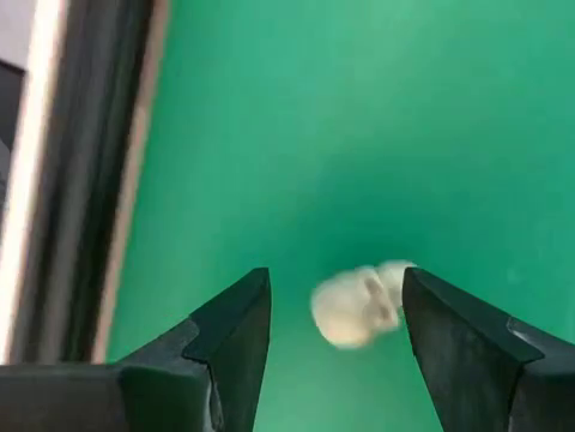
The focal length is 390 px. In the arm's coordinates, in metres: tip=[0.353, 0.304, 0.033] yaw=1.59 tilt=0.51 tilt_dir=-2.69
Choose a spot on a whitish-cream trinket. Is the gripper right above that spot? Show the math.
Whitish-cream trinket: at (359, 304)
Spot straight below the gripper: (339, 286)
Offset right in the picture: about 0.006 m
Offset up in the picture: about -0.005 m
Picture right, in the arm's axes = (cos(yaw), sin(yaw)) = (cos(1.59), sin(1.59)) = (-0.019, 1.000)
Picture up, in the arm's axes = (-sin(yaw), cos(yaw)) = (-1.000, -0.019)
Move = offset right * picture right + offset up * picture up = 0.006 * (-0.019, 1.000) + (-0.005) * (-1.000, -0.019) = (0.005, 0.006) m
Target = tip + move = (0.353, 0.304) + (0.005, 0.006) = (0.358, 0.310) m
Distance to move = sqrt(0.005^2 + 0.006^2) = 0.008 m
Lined up (within 0.02 m)? 0.008 < 0.02, so yes
